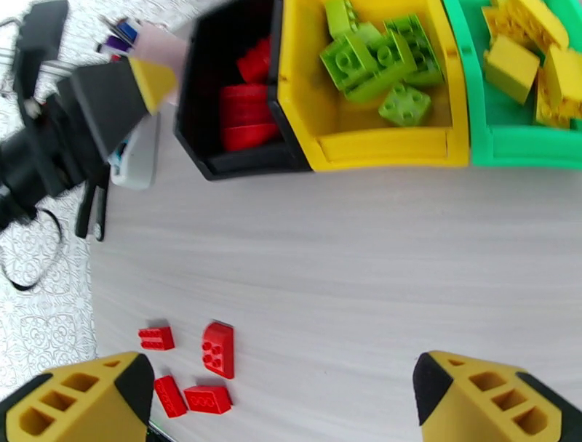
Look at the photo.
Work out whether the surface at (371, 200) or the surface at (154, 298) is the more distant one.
Farther: the surface at (154, 298)

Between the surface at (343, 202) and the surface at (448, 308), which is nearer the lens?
That would be the surface at (448, 308).

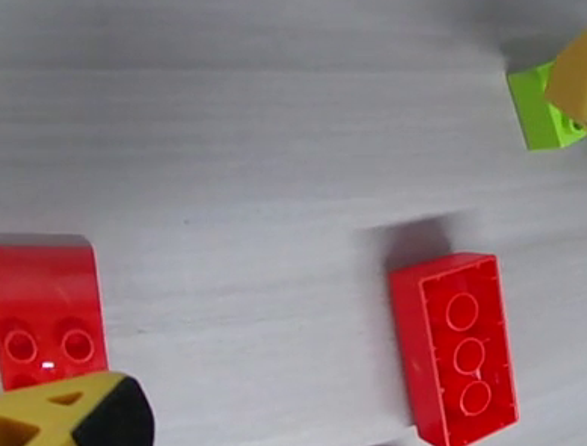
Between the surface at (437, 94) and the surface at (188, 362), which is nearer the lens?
That would be the surface at (188, 362).

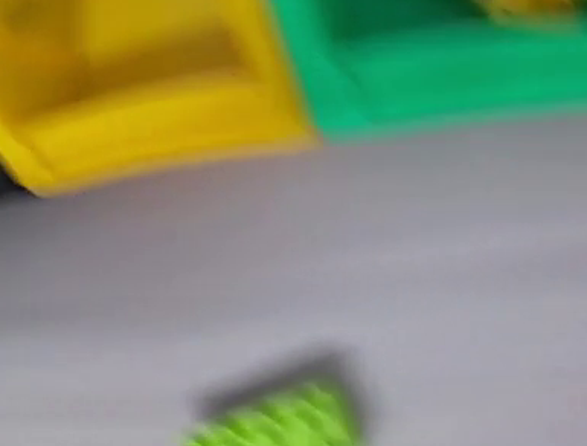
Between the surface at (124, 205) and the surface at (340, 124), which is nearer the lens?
That would be the surface at (340, 124).

